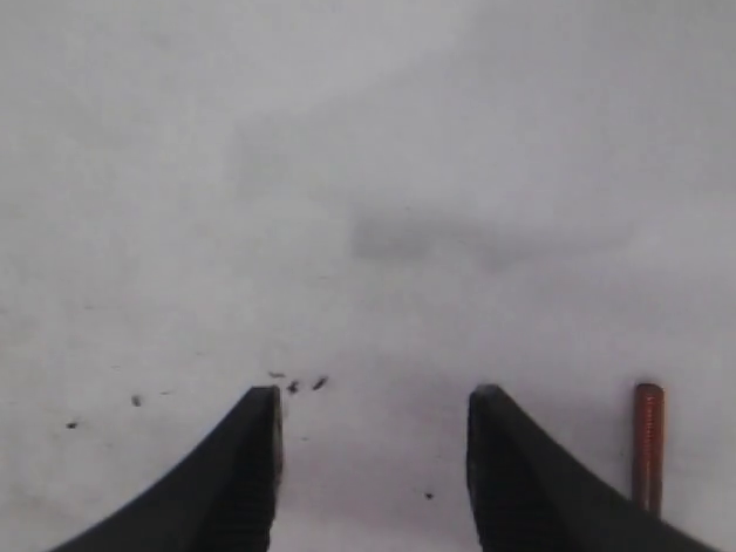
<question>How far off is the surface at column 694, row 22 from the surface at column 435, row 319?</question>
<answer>~133 mm.</answer>
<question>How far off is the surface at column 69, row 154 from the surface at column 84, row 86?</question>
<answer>~21 mm.</answer>
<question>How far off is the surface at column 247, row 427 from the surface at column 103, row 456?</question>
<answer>~141 mm.</answer>
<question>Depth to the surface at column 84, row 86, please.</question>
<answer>~172 mm.</answer>
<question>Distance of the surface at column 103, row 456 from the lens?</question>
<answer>~204 mm.</answer>
